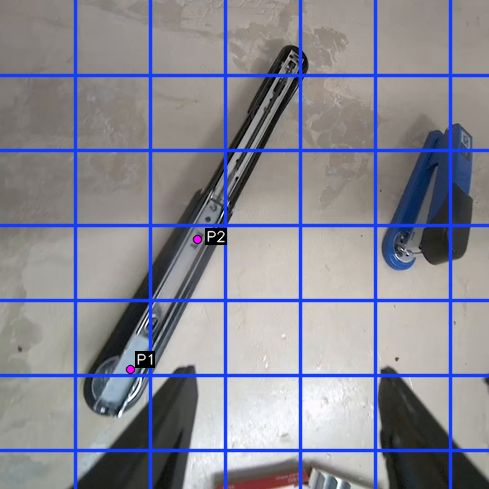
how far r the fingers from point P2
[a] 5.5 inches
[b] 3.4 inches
a
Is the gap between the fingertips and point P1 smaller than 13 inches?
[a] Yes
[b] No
a
